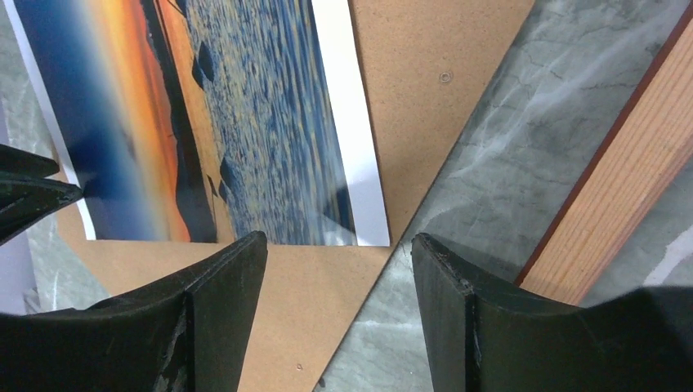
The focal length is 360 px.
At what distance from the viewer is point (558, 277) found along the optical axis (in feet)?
0.401

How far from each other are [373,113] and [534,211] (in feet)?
0.237

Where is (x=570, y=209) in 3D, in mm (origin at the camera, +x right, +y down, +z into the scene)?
(72, 5, 116)

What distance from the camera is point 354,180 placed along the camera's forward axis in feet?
0.522

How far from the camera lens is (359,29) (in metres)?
0.141

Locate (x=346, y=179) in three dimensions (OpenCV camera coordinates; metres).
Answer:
(-0.003, -0.007, 0.161)

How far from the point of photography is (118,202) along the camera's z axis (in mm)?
272

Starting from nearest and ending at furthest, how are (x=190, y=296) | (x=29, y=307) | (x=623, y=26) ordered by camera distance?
(x=190, y=296) < (x=623, y=26) < (x=29, y=307)

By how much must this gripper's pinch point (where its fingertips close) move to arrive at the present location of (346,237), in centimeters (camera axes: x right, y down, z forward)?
(0.2, 0.2, 2.1)

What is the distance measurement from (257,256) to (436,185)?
0.248ft

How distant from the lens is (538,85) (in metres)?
0.116

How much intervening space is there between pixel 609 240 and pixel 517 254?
0.100ft

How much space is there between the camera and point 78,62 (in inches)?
9.91

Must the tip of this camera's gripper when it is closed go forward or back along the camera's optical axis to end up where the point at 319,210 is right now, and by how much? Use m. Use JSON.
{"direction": "forward", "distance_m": 0.026}

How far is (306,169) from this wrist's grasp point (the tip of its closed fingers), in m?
0.043

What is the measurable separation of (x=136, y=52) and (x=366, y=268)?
0.189 meters

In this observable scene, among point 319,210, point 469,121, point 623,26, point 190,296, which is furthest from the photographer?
point 319,210

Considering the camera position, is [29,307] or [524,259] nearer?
[524,259]

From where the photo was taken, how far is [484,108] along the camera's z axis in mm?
126

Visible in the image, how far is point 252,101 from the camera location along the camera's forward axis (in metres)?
0.179

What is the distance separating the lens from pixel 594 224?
113mm

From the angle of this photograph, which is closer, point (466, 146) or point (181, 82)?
point (466, 146)

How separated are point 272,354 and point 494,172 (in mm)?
179

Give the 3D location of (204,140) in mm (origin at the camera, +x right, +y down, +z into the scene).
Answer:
(-86, -31, 204)

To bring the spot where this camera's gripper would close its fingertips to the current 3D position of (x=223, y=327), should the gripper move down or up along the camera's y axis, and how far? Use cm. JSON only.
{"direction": "down", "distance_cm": 1.9}

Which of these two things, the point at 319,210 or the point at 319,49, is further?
the point at 319,210
